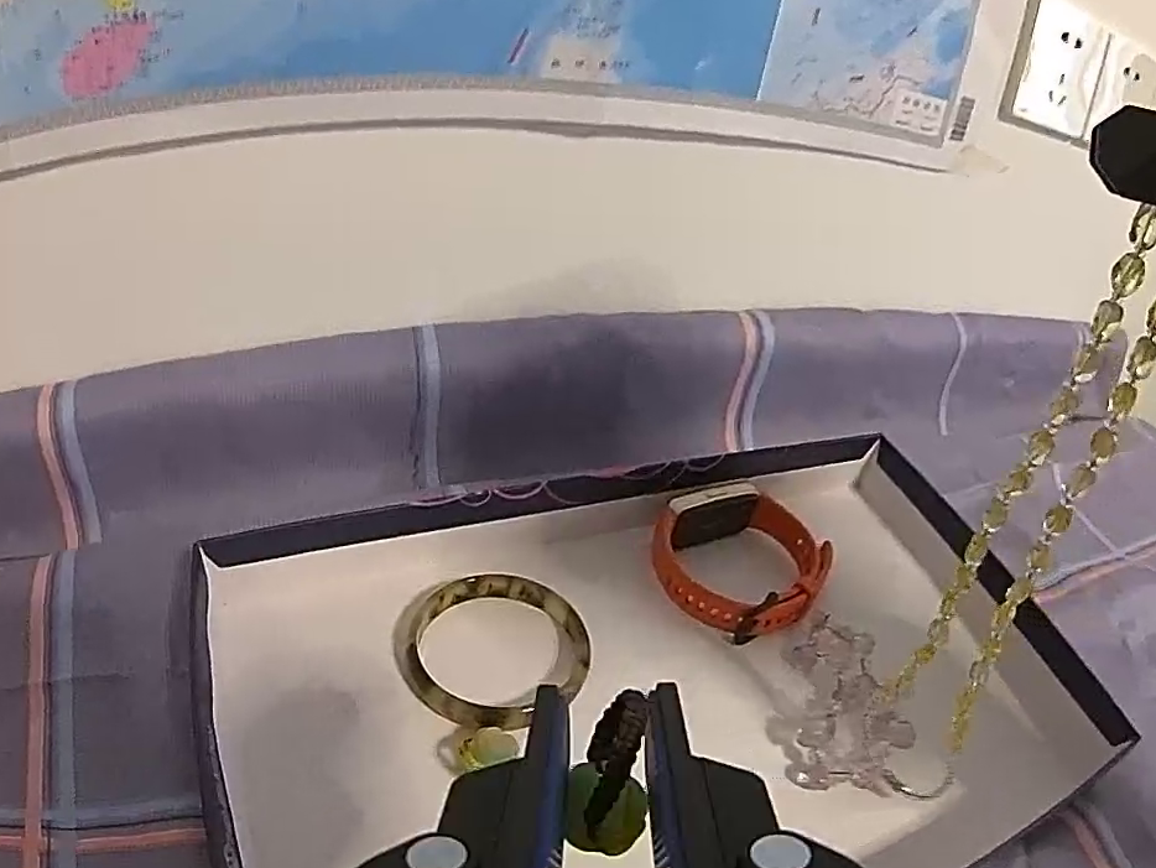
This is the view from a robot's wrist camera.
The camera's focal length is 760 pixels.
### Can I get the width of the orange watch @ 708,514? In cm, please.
6.7 cm

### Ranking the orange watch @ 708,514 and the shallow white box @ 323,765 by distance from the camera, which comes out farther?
the orange watch

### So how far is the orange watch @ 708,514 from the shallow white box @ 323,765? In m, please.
0.171 m

